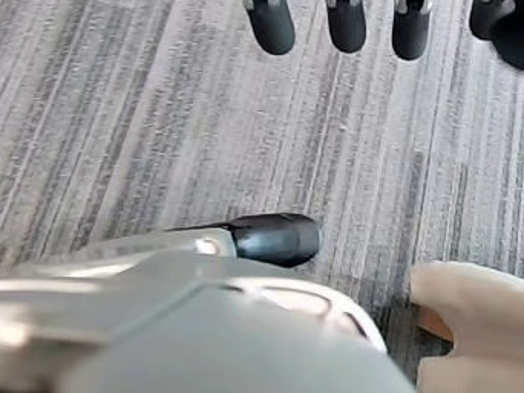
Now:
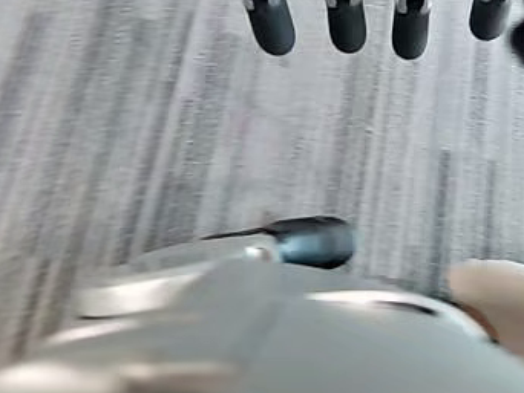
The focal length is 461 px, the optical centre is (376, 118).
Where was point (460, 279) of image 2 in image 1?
[417, 279]
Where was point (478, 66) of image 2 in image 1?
[457, 70]
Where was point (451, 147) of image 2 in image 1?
[424, 149]
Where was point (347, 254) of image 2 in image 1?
[311, 252]
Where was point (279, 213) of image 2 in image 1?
[244, 208]
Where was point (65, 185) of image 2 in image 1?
[27, 170]
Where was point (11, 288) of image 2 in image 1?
out of view
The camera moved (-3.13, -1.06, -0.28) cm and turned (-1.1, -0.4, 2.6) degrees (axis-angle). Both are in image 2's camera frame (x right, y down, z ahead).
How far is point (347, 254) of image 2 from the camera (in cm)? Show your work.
Match in image 1: (311, 252)
Lens distortion: small
Corrected for the turn = (311, 252) rotated by (1.1, 0.4, -2.6) degrees = (321, 245)
Shift in x = 321 - 347 = -26 px
Pixels from centre = 321 - 376 = -55 px
Depth = (focal length * move right - pixels from centre * move ahead) / shift = (461 * (-3.13) - (-55) * (-0.28)) / (-26) = (-1442.93 - 15.4) / (-26) = -1458.33 / (-26) = 56.1 cm
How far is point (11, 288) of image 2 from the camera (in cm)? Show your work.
Match in image 1: out of view, so can't triangulate
Estimated depth: about 49.0 cm
